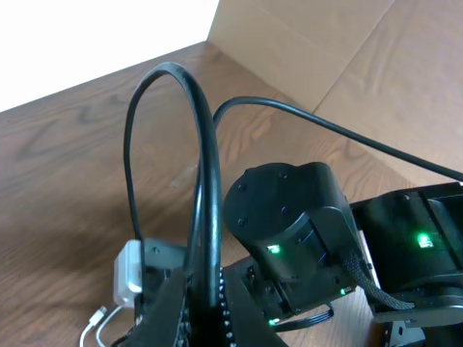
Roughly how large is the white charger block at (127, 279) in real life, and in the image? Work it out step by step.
Real span ≈ 4.4 cm
Endpoints: (127, 241), (127, 307)
Span in the image = 307 - 241 = 66 px
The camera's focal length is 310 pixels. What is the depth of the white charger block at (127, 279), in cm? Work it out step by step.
Distance = focal length × real span / span in the image = 310 × 4.4 / 66 = 20.7 cm
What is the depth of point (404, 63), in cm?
73.8
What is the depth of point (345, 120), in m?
0.883
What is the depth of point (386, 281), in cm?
20.4
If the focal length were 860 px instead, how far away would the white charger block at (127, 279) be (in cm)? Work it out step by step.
Distance = focal length × real span / span in the image = 860 × 4.4 / 66 = 57.3 cm
